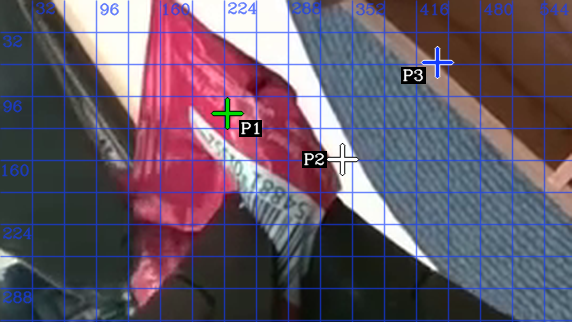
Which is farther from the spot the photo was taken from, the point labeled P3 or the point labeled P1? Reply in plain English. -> I think the point labeled P3.
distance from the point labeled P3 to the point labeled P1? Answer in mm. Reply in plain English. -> It comes to 101 millimeters.
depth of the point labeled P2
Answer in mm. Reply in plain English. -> Maybe 334 millimeters.
